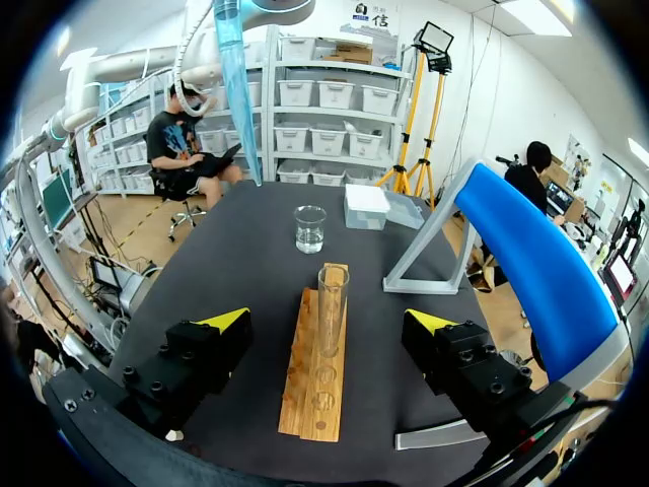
Is the bench seen at (243, 274) further away from the camera than the spot at pixel (220, 155)? Write 1 for yes and 0 for no.
0

Is the wooden rack seen at (313, 390) further away from the camera than the spot at pixel (286, 196)? Write 1 for yes and 0 for no.
0

Is the spot at pixel (309, 71) further away from the camera than the spot at pixel (261, 266)? Write 1 for yes and 0 for no.
1

Is the spot at pixel (277, 122) further away from the camera than the spot at pixel (395, 321)? Write 1 for yes and 0 for no.
1

Can you estimate how far the bench seen at (243, 274) is from the spot at pixel (261, 266)? Reply in plain English.
The actual distance between the spot at pixel (261, 266) and the bench seen at (243, 274) is close to 4.0 cm.

Please tell me the depth of the spot at pixel (401, 105) as seen from the camera. Reply in plain English.
Measured from the camera, the spot at pixel (401, 105) is 160.7 cm away.

Distance of the wooden rack seen at (313, 390) relative to the spot at pixel (286, 196)? Reply in plain English.
Taking depth into account, the spot at pixel (286, 196) and the wooden rack seen at (313, 390) are 57.1 cm apart.

